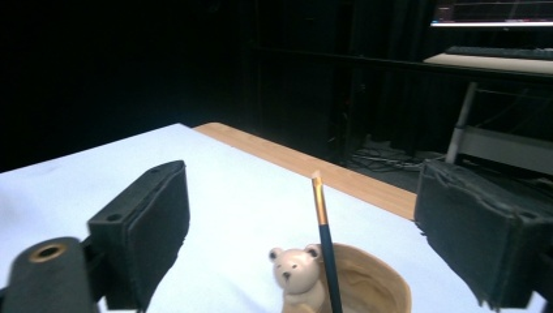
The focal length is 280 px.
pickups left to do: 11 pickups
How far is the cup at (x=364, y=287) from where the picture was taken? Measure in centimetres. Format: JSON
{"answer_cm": 21}
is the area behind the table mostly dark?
yes, mostly dark
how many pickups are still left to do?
11 pickups
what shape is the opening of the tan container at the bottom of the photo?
rounded, like an oval
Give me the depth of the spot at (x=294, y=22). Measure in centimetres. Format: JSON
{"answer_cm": 148}
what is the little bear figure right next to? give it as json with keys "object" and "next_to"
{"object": "bear figure", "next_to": "tan container"}
